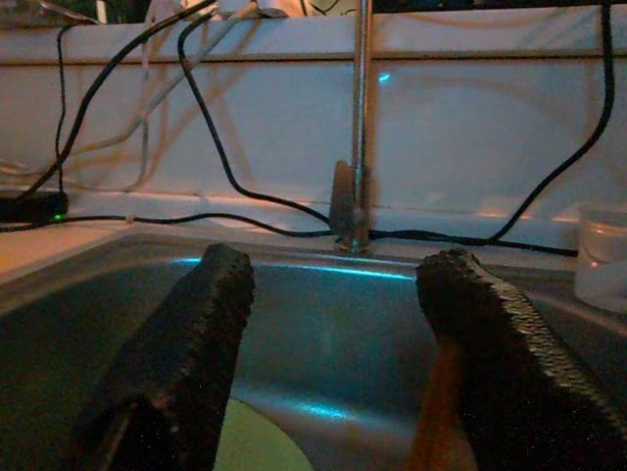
Prompt: What's the distance from my viewpoint to the surface at (501, 165)? [m] Just the number.
Response: 0.396

Prompt: How distant is the surface at (501, 165) from the surface at (570, 106)? [m] Just the number.
Response: 0.079

Prompt: Determine whether the surface at (266, 400) or the surface at (528, 413) is closer to the camera.
Response: surface at (528, 413)

Prompt: Quick check: how far is the surface at (528, 413) from the surface at (55, 252)? [m] Just the number.
Response: 0.442

Prompt: how far apart the surface at (343, 97) and the surface at (504, 227)
[m] Just the number.
Response: 0.215

Prompt: So how far away from us is the surface at (570, 106) in this picture? [m] Just the number.
Response: 0.363

Prompt: How far away from the viewer does the surface at (55, 252) sit? [m] Just the number.
Response: 0.389

